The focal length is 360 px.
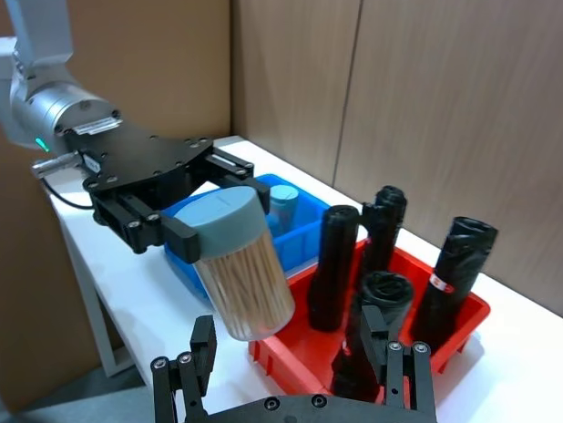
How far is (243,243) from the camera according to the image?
18.7 cm

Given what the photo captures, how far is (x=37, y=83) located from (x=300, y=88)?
57.2 centimetres

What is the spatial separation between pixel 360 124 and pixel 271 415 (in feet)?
2.056

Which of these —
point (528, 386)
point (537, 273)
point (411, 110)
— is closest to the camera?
point (528, 386)

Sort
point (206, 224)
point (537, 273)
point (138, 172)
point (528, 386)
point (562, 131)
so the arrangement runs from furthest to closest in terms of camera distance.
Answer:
1. point (537, 273)
2. point (562, 131)
3. point (528, 386)
4. point (138, 172)
5. point (206, 224)

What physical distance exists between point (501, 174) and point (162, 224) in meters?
0.500

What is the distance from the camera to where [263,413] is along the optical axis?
0.112 m

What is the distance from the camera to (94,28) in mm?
692

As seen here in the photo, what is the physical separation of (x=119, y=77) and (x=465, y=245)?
740 mm

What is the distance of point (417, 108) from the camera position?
0.578m

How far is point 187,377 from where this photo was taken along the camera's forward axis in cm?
13.1

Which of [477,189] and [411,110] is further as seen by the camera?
[411,110]

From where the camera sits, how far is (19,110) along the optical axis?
276 mm

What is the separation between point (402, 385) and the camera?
0.401 feet

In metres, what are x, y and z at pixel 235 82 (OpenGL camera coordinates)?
(-0.121, 0.340, -0.941)

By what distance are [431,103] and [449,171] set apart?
0.111 m

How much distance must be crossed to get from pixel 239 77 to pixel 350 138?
384 millimetres

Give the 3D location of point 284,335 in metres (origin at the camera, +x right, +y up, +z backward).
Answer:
(0.004, -0.150, -0.435)

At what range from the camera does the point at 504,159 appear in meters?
0.501

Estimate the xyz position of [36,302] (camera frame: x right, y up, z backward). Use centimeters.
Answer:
(-58.3, -21.6, -84.6)

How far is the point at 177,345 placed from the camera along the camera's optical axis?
1.374ft

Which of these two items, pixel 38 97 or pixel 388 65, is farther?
pixel 388 65

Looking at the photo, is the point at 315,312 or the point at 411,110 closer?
the point at 315,312
